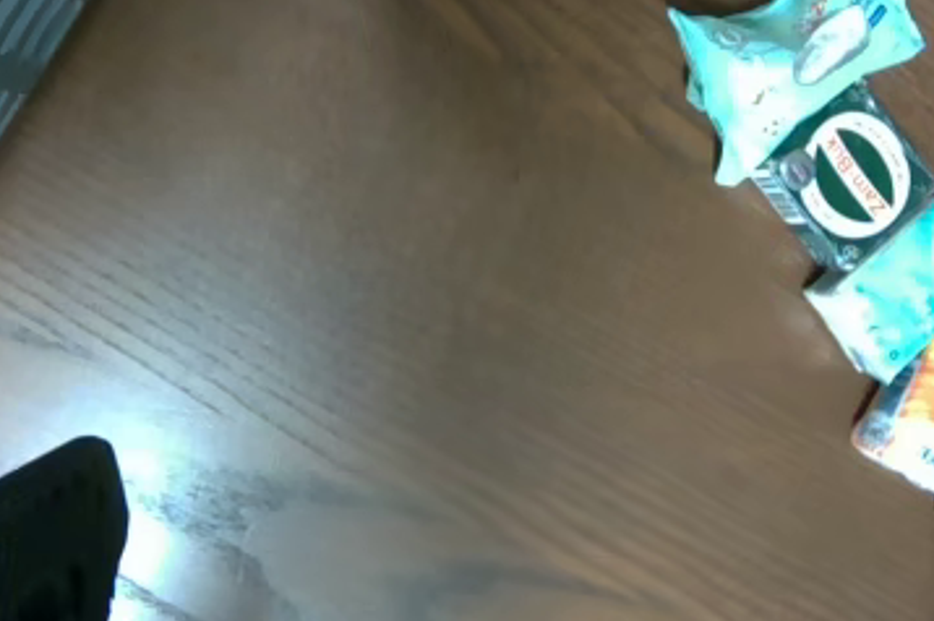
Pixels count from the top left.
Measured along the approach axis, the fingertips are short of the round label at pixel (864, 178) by 27.0 cm.
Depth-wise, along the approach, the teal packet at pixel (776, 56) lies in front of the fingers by 27.3 cm.
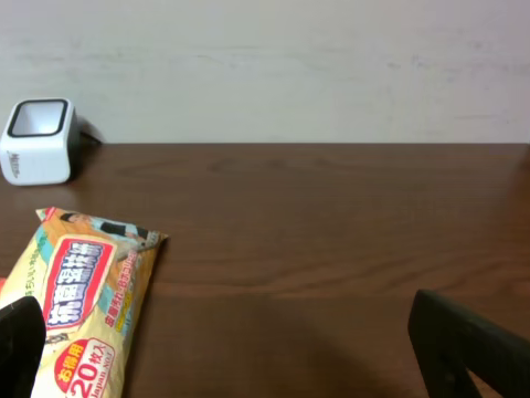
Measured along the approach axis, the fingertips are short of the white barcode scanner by 37.6 cm.
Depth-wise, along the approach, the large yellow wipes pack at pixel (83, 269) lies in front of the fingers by 15.4 cm.
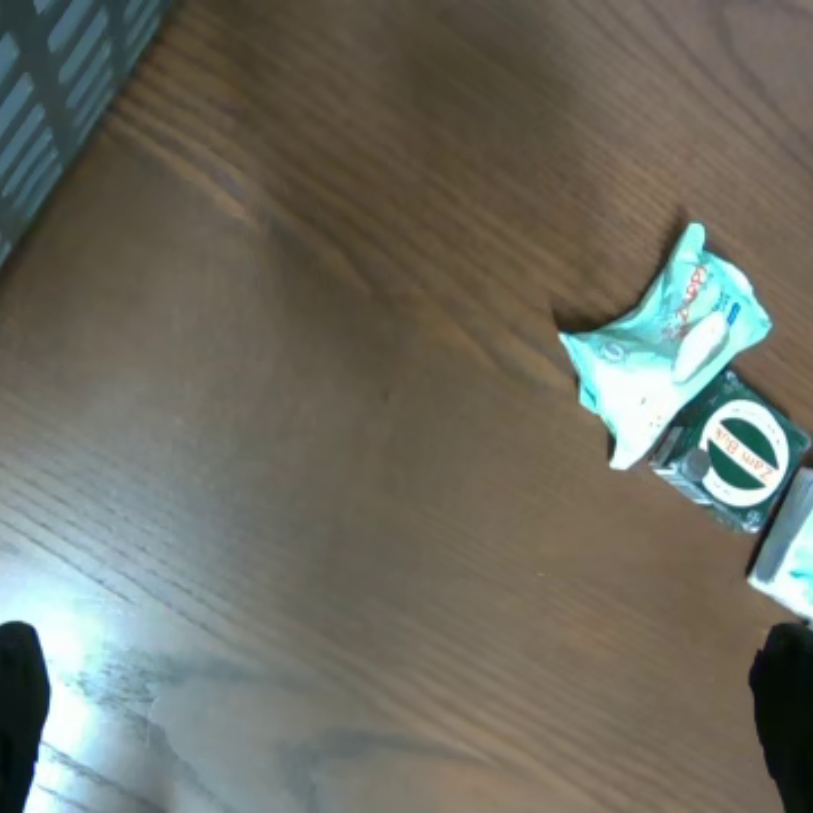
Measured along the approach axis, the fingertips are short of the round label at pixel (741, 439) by 26.6 cm.
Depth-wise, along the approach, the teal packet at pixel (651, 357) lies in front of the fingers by 26.6 cm.
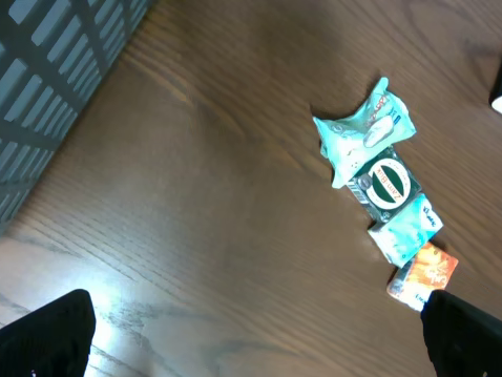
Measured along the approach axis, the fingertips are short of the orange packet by 23.1 cm.
